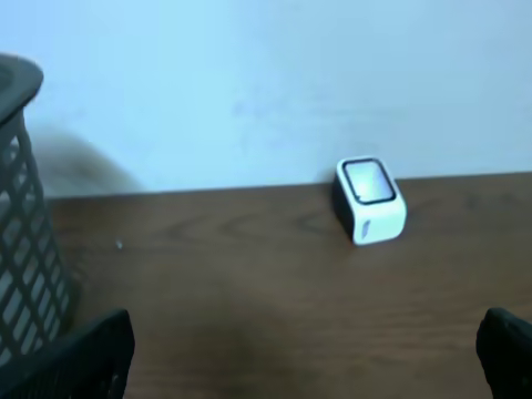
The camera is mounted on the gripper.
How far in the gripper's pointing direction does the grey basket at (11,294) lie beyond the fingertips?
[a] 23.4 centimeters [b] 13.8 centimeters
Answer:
[b]
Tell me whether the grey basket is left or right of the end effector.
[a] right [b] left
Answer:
[b]
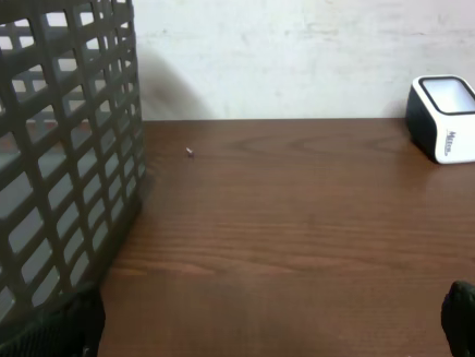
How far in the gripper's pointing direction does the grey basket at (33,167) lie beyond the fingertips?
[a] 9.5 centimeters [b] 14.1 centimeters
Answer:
[a]
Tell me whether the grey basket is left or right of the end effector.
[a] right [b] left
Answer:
[b]
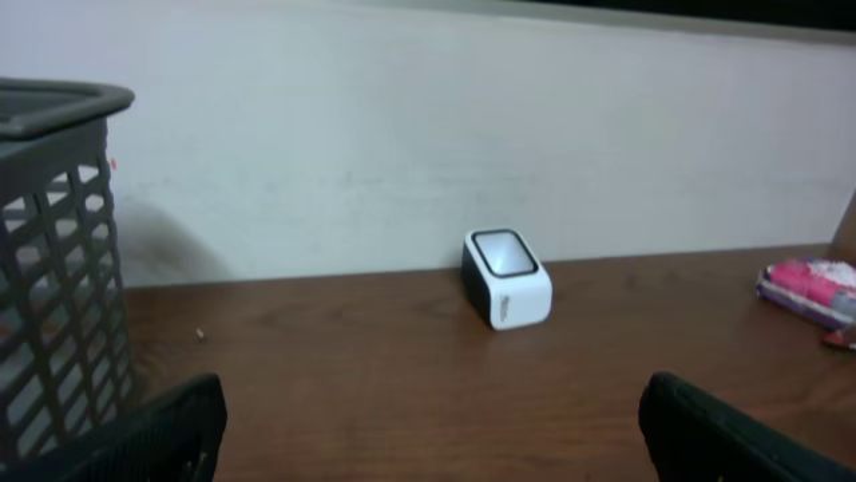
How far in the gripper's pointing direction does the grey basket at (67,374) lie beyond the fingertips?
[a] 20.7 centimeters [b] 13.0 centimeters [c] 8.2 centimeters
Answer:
[b]
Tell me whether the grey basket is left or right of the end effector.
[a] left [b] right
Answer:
[a]
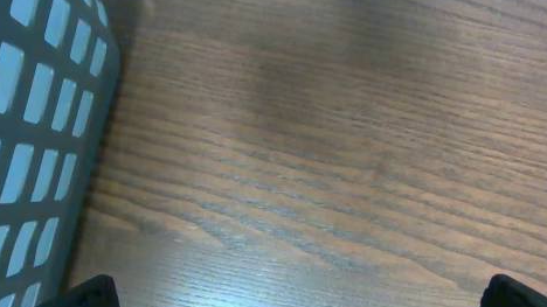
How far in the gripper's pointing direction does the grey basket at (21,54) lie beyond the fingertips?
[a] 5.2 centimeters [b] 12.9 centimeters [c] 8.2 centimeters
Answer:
[c]
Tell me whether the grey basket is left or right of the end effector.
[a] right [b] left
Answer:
[b]
